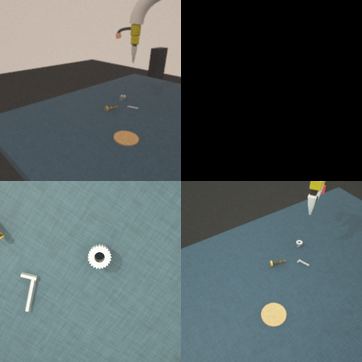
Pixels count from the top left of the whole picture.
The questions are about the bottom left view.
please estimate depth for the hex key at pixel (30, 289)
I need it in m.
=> 0.320
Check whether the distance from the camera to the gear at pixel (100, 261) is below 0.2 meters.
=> No
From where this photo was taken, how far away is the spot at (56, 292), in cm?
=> 32.6
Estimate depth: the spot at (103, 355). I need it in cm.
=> 34.2
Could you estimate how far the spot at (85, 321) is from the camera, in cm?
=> 33.3
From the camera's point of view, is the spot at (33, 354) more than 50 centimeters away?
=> No
